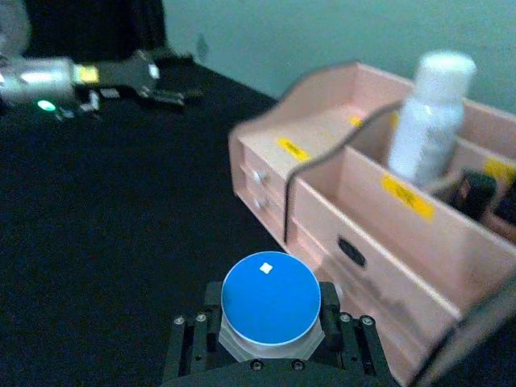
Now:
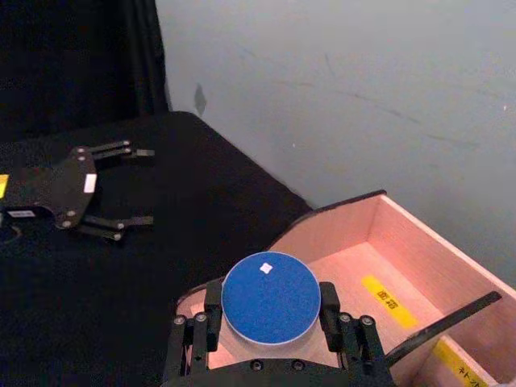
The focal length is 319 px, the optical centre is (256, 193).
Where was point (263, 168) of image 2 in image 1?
[264, 95]
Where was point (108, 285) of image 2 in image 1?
[163, 165]
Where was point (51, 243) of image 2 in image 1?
[109, 148]
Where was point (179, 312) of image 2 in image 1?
[231, 141]
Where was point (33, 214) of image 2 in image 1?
[118, 95]
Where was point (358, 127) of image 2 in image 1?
[338, 34]
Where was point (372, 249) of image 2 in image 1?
[353, 108]
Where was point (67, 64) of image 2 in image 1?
[80, 24]
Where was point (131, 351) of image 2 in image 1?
[192, 194]
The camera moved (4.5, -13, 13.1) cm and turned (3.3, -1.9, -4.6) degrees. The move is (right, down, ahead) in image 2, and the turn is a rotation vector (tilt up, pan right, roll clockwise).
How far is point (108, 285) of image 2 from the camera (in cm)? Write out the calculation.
Same point in image 1: (163, 165)
Lens distortion: small
Corrected for the turn = (163, 165) rotated by (-3.3, 1.9, 4.6) degrees = (176, 177)
Shift in y = 177 - 285 = -108 px
Pixels from centre = 177 - 193 = -16 px
Depth = (focal length * move down - pixels from centre * move ahead) / shift = (319 * (-13) - (-16) * 13.1) / (-108) = (-4147 - (-209.6)) / (-108) = -3937.4 / (-108) = 36.5 cm
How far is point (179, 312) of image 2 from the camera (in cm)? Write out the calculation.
Same point in image 1: (231, 141)
Lens distortion: small
Corrected for the turn = (231, 141) rotated by (-3.3, 1.9, 4.6) degrees = (245, 158)
Shift in y = 158 - 312 = -154 px
Pixels from centre = 158 - 193 = -35 px
Depth = (focal length * move down - pixels from centre * move ahead) / shift = (319 * (-13) - (-35) * 13.1) / (-154) = (-4147 - (-458.5)) / (-154) = -3688.5 / (-154) = 24.0 cm
